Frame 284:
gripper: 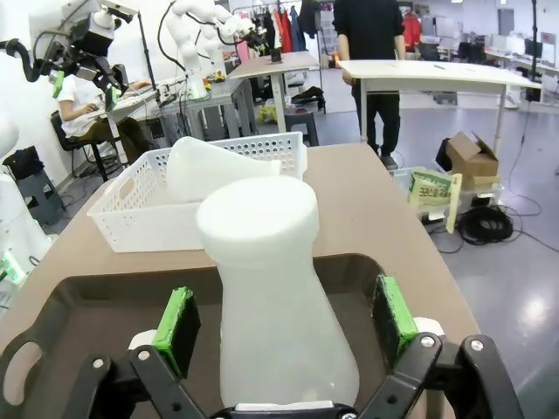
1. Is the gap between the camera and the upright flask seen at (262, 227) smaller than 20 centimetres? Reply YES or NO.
YES
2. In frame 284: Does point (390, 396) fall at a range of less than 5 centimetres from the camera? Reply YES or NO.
NO
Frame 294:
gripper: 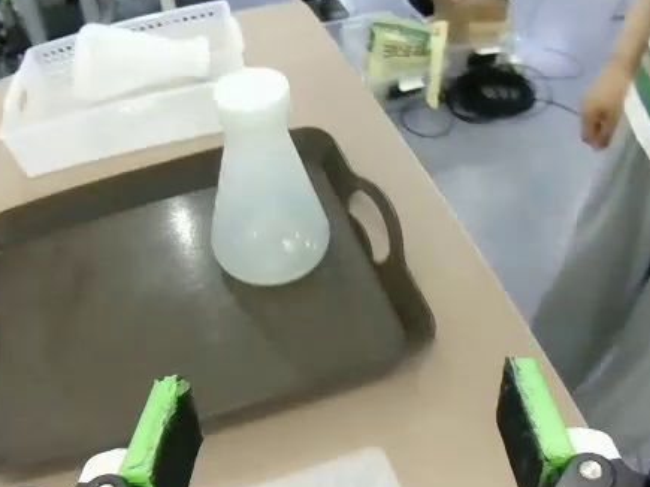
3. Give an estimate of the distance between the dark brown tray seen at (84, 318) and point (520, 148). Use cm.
180.5 centimetres
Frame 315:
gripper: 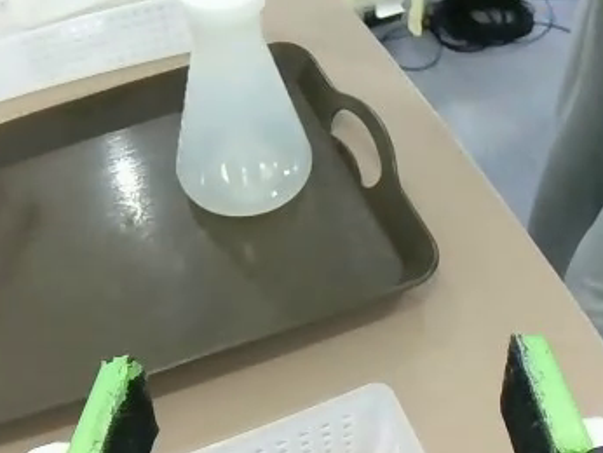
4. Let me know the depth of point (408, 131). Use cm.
52.2 centimetres
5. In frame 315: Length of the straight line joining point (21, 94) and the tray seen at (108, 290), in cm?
27.0 centimetres
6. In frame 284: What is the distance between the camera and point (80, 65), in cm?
37.4 centimetres
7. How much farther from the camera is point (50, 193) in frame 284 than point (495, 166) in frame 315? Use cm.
85.5 centimetres
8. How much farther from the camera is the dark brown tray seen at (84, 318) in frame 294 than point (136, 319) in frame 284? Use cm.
13.8 centimetres
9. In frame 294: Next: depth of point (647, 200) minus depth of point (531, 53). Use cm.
-181.6 centimetres
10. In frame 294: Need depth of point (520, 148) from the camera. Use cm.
191.9 centimetres
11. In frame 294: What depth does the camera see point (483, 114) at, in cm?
201.3 centimetres
